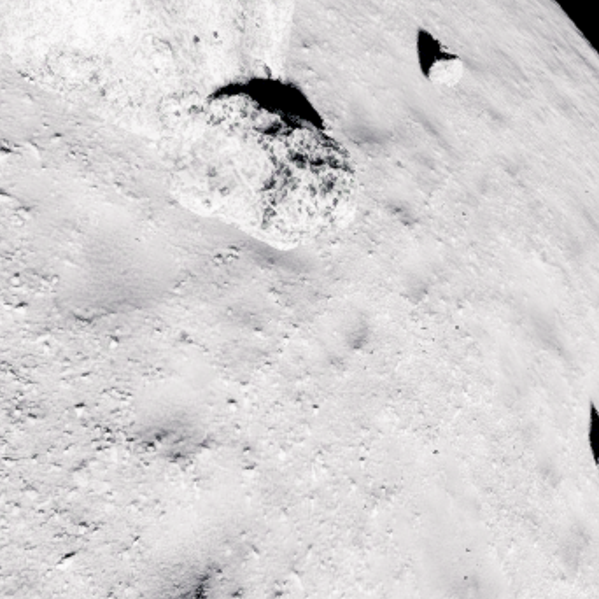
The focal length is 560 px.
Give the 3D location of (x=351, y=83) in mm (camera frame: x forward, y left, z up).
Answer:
(7548, -737, 3085)

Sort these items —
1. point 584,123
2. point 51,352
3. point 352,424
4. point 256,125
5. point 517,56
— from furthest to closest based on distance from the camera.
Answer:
point 584,123, point 517,56, point 352,424, point 256,125, point 51,352

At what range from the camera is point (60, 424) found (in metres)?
4.13

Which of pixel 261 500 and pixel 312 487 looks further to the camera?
pixel 312 487

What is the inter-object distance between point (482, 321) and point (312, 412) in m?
3.54

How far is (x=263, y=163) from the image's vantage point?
539cm

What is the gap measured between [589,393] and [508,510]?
346cm

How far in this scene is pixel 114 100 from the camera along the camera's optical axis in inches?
189

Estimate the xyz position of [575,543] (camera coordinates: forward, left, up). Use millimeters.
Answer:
(8289, -3720, -3184)

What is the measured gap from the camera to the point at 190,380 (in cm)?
490

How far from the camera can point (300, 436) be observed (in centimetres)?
553

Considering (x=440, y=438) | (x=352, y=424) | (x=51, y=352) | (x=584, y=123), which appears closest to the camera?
(x=51, y=352)

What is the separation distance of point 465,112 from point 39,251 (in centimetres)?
780

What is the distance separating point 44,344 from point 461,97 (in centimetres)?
825

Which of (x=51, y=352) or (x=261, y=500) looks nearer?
(x=51, y=352)

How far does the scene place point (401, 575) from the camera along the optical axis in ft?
19.6

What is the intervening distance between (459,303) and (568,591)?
3758 millimetres

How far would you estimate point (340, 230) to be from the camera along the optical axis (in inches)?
238

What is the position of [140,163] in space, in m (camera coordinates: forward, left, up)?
(5.05, 1.47, 1.27)

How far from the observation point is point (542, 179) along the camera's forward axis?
35.7 feet

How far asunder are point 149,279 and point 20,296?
1055mm

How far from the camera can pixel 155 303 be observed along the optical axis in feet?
15.9

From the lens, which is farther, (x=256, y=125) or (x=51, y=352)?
(x=256, y=125)
